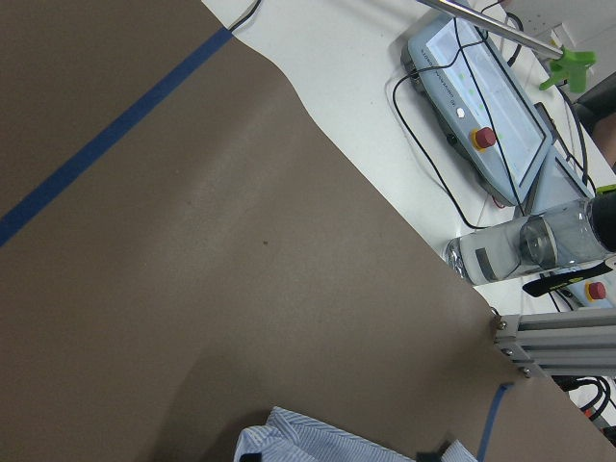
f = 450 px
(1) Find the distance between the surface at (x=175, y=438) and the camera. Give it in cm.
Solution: 25.4 cm.
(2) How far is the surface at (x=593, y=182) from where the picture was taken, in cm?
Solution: 94.9 cm.
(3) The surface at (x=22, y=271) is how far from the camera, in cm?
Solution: 22.9 cm.
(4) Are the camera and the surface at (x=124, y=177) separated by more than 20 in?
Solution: Nope.
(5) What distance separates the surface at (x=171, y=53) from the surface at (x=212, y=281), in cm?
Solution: 16.0 cm.
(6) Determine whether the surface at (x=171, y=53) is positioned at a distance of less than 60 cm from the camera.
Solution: Yep.
